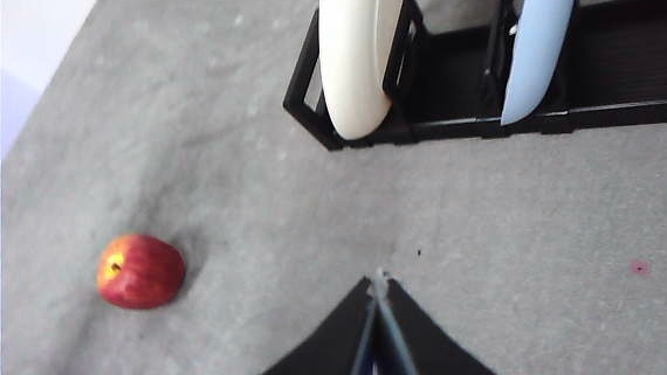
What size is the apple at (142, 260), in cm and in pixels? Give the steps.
True span ≈ 7.1 cm
Endpoints: (137, 310), (145, 234)
Apparent span = √((145 - 137)² + (310 - 234)²) = 76 px
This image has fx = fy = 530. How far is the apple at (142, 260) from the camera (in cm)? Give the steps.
Depth = focal length × true span / apparent span = 530 × 7.1 / 76 = 49.5 cm
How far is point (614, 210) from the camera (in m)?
0.37
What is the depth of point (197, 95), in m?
0.68
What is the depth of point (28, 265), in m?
0.67
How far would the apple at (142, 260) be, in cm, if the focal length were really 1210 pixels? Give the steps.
Depth = focal length × true span / apparent span = 1210 × 7.1 / 76 = 113.0 cm
